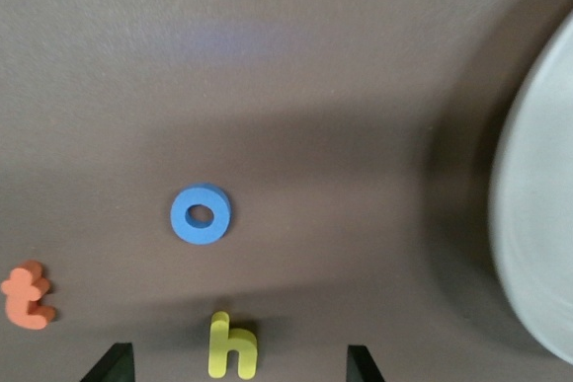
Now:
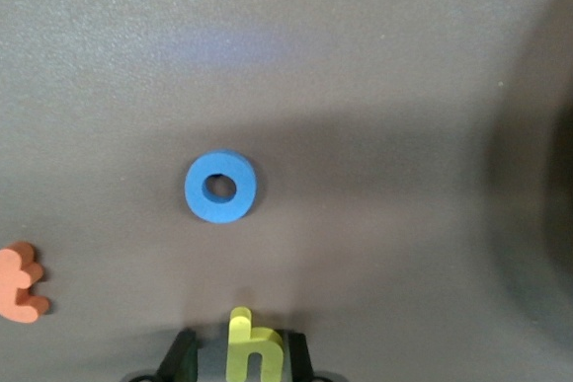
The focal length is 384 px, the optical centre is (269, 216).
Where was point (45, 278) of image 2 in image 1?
[52, 291]
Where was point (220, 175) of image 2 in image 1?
[200, 205]
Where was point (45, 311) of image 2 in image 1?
[52, 319]
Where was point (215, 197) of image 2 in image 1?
[196, 223]
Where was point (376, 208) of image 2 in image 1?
[332, 229]
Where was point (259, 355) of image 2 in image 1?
[236, 352]
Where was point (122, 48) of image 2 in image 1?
[116, 101]
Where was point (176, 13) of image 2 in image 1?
[161, 72]
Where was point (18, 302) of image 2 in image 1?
[29, 312]
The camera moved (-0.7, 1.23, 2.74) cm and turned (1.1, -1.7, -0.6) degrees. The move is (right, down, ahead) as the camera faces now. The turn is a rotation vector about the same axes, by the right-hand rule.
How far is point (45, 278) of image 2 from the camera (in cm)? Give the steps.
In image 1: (52, 291)
Lens distortion: small
Corrected for the turn = (52, 291) rotated by (-1.1, 1.7, 0.6) degrees = (65, 295)
Disparity in x = 65 − 45 = 20 px
Pixels from centre = 65 − 269 = -204 px
Depth = (focal length × move right − pixels from centre × move ahead) / disparity = (384 × (-0.7) − (-204) × 2.74) / 20 = (-268.8 − (-558.96)) / 20 = 290.16 / 20 = 14.5 cm
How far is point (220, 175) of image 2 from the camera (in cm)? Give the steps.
In image 1: (200, 205)
Lens distortion: small
Corrected for the turn = (200, 205) rotated by (-1.1, 1.7, 0.6) degrees = (212, 212)
Disparity in y = 212 − 175 = 37 px
Pixels from centre = 212 − 216 = -4 px
Depth = (focal length × move down − pixels from centre × move ahead) / disparity = (384 × 1.23 − (-4) × 2.74) / 37 = (472.32 − (-10.96)) / 37 = 483.28 / 37 = 13.1 cm
